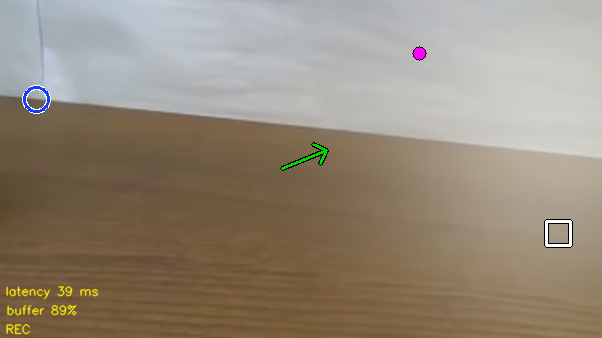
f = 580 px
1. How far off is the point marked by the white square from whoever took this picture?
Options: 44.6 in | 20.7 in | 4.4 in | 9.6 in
20.7 in
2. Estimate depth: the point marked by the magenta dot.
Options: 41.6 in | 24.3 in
24.3 in
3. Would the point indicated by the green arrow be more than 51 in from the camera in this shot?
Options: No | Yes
No
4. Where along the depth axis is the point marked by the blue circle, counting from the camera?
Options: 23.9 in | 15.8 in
23.9 in
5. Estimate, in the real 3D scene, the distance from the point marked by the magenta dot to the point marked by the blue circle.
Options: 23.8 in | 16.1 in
16.1 in
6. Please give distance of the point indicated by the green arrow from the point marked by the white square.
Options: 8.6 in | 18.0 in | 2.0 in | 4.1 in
8.6 in
